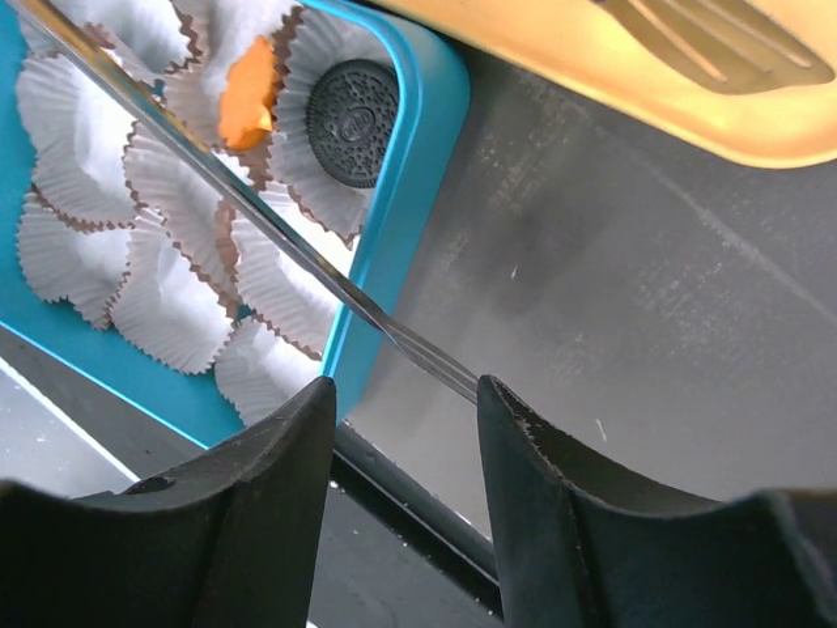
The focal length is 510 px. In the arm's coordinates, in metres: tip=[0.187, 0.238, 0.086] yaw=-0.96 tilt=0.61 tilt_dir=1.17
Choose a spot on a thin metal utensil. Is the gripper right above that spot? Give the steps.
Thin metal utensil: pixel (722, 45)
Spot straight below the gripper: (470, 304)
Offset right in the picture ≈ 0.075 m
Offset up in the picture ≈ 0.095 m
Picture right, in the arm's axes = (cos(yaw), sin(yaw)) = (cos(-0.96), sin(-0.96)) = (0.574, -0.819)
Picture up, in the arm's axes = (-sin(yaw), cos(yaw)) = (0.819, 0.574)
Move = offset right × picture right + offset up × picture up = 0.075 × (0.574, -0.819) + 0.095 × (0.819, 0.574) = (0.121, -0.007) m
Goal = tip + move = (0.187, 0.238) + (0.121, -0.007) = (0.308, 0.231) m
Length of the move = √(0.121² + (-0.007)²) = 0.121 m
Lined up (within 0.02 m)? 0.121 ≥ 0.02, so no
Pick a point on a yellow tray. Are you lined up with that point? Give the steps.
Yellow tray: pixel (565, 39)
Spot straight below the gripper: (470, 304)
Offset right in the picture ≈ 0.029 m
Offset up in the picture ≈ 0.098 m
Picture right, in the arm's axes = (cos(yaw), sin(yaw)) = (cos(-0.96), sin(-0.96)) = (0.574, -0.819)
Picture up, in the arm's axes = (-sin(yaw), cos(yaw)) = (0.819, 0.574)
Move = offset right × picture right + offset up × picture up = 0.029 × (0.574, -0.819) + 0.098 × (0.819, 0.574) = (0.097, 0.033) m
Goal = tip + move = (0.187, 0.238) + (0.097, 0.033) = (0.284, 0.271) m
Length of the move = √(0.097² + 0.033²) = 0.102 m
Lined up (within 0.02 m)? 0.102 ≥ 0.02, so no
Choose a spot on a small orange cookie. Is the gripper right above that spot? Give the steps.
Small orange cookie: pixel (245, 105)
Spot straight below the gripper: (470, 304)
Offset right in the picture ≈ -0.081 m
Offset up in the picture ≈ 0.078 m
Picture right, in the arm's axes = (cos(yaw), sin(yaw)) = (cos(-0.96), sin(-0.96)) = (0.574, -0.819)
Picture up, in the arm's axes = (-sin(yaw), cos(yaw)) = (0.819, 0.574)
Move = offset right × picture right + offset up × picture up = -0.081 × (0.574, -0.819) + 0.078 × (0.819, 0.574) = (0.017, 0.111) m
Goal = tip + move = (0.187, 0.238) + (0.017, 0.111) = (0.204, 0.349) m
Length of the move = √(0.017² + 0.111²) = 0.112 m
Lined up (within 0.02 m)? 0.112 ≥ 0.02, so no
